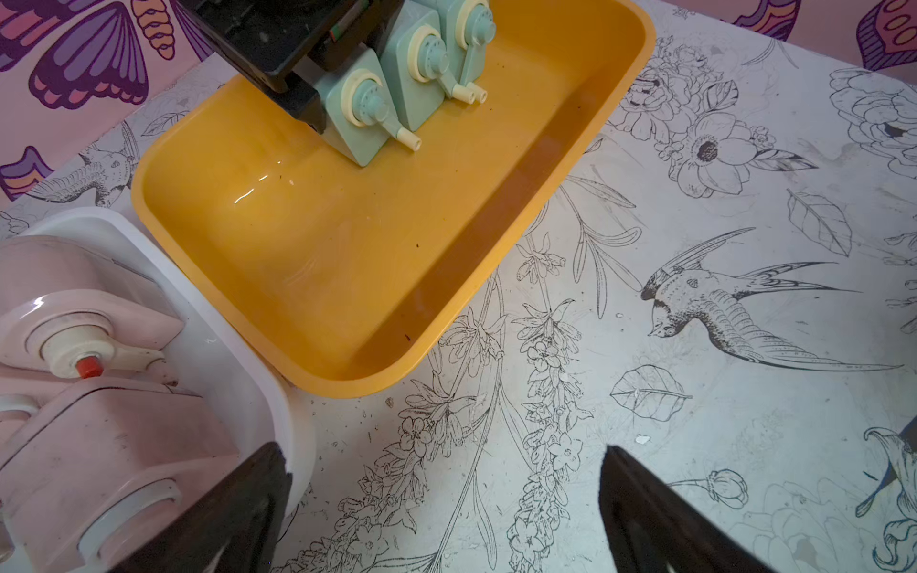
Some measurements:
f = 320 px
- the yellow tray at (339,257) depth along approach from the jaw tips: 0.175 m
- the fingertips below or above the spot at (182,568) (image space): above
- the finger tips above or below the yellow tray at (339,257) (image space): below
